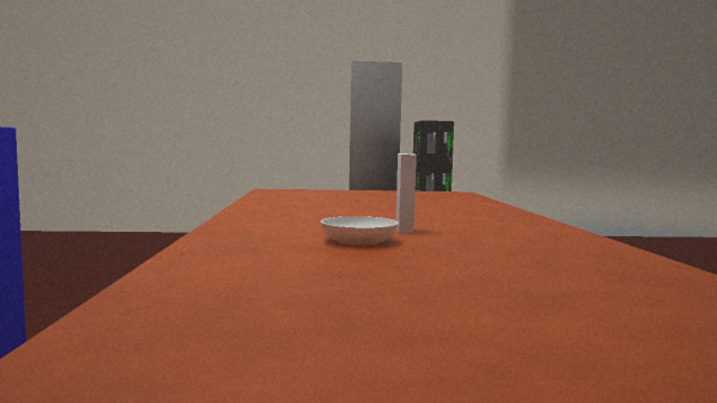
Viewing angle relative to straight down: 84°
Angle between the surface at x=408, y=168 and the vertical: 0°
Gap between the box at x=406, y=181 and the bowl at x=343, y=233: 3.8 centimetres
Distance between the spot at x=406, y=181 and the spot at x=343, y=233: 14.7 centimetres
